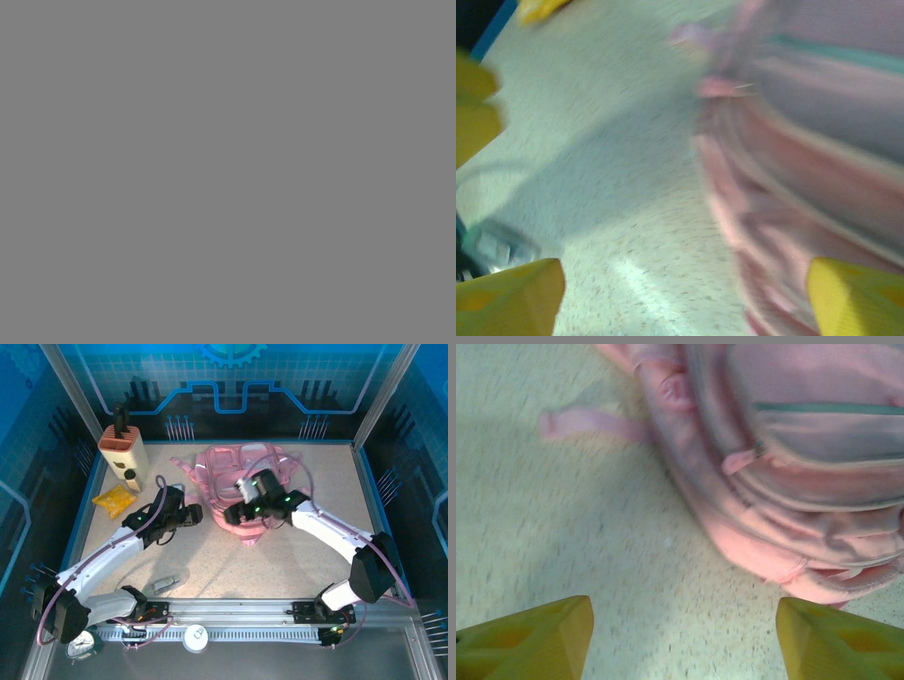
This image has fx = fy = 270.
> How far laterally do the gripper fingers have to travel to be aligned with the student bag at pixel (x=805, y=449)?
right: 3.7 inches
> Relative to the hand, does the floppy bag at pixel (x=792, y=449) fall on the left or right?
right
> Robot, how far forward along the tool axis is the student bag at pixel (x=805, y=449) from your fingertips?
5.6 inches
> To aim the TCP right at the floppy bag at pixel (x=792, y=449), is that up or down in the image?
up
